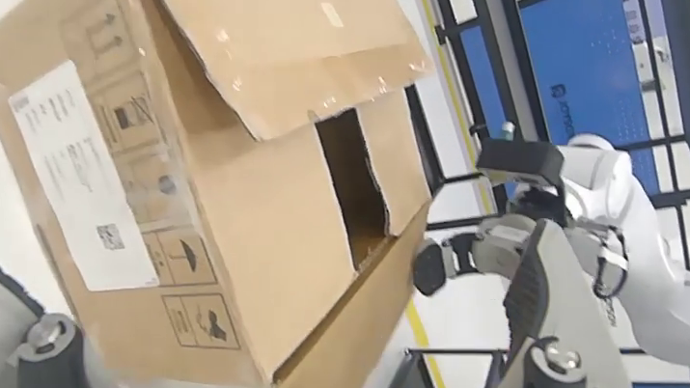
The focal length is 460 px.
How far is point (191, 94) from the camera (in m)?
0.217
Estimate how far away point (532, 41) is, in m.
2.807
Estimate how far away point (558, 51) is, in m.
2.754
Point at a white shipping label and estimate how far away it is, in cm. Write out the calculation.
Position in the image: (54, 115)
Opposite edges: (39, 78), (123, 288)
Apparent size = sqrt((123 - 39)**2 + (288 - 78)**2) = 226 px
Actual size ~ 12.6 cm
Distance from the camera = focal length * actual size / apparent size = 460 * 12.6 / 226 = 25.6 cm
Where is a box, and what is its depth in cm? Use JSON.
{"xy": [196, 104], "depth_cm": 21.8}
